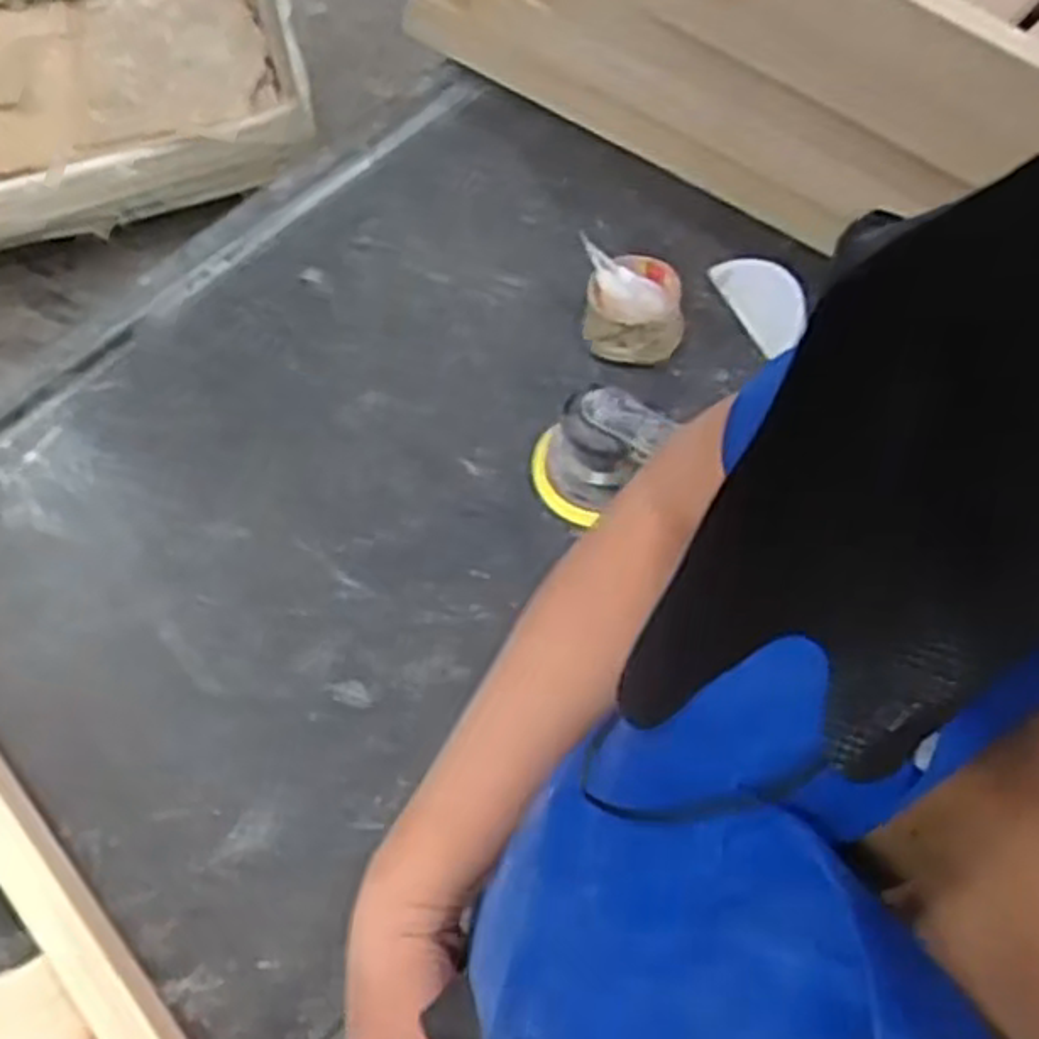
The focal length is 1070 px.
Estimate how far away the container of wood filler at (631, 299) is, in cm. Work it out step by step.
Endpoints: (582, 231), (668, 359)
Actual size: about 14.2 cm
Size in the image = sqrt((668 - 582)^2 + (359 - 231)^2) = 154 px
Distance = focal length * actual size / size in the image = 1070 * 14.2 / 154 = 98.7 cm
